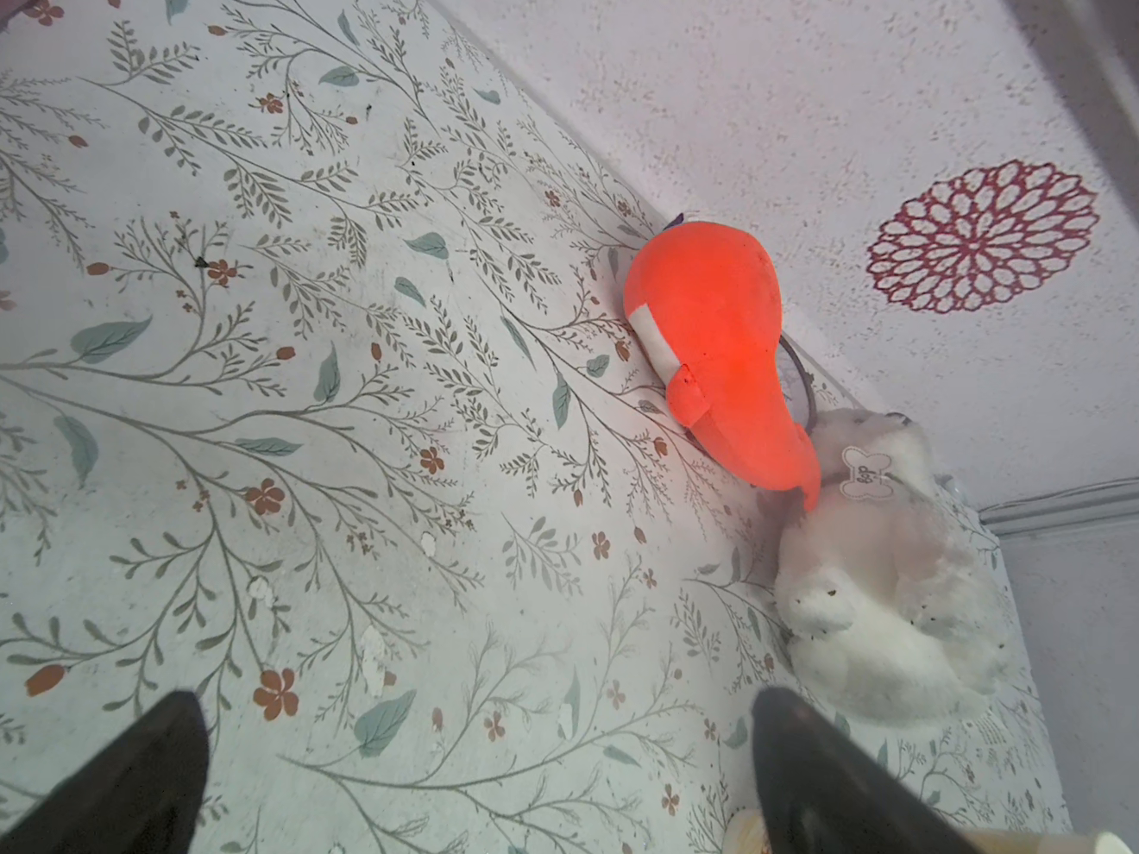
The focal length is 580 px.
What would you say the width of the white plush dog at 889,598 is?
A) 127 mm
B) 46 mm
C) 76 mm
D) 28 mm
A
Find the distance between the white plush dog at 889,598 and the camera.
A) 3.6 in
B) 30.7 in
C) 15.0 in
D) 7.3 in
C
